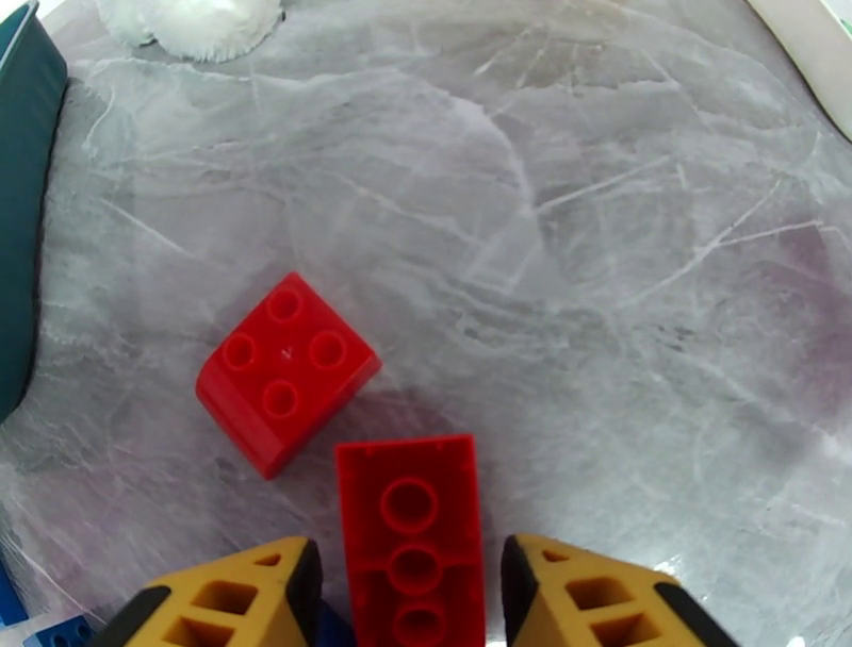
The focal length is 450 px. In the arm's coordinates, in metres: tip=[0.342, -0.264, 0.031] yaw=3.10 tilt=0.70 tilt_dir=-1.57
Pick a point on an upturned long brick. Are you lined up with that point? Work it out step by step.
Upturned long brick: at (407, 479)
Spot straight below the gripper: (424, 550)
Error right in the picture ≈ -0.004 m
Error up in the picture ≈ 0.017 m
Picture right, in the arm's axes = (cos(yaw), sin(yaw)) = (cos(3.10), sin(3.10)) = (-0.999, 0.042)
Picture up, in the arm's axes = (-sin(yaw), cos(yaw)) = (-0.042, -0.999)
Move = error right × picture right + error up × picture up = -0.004 × (-0.999, 0.042) + 0.017 × (-0.042, -0.999) = (0.003, -0.017) m
Goal = tip + move = (0.342, -0.264) + (0.003, -0.017) = (0.345, -0.281) m
Length of the move = √(0.003² + (-0.017)²) = 0.017 m
Lined up (within 0.02 m)? 0.017 < 0.02, so yes
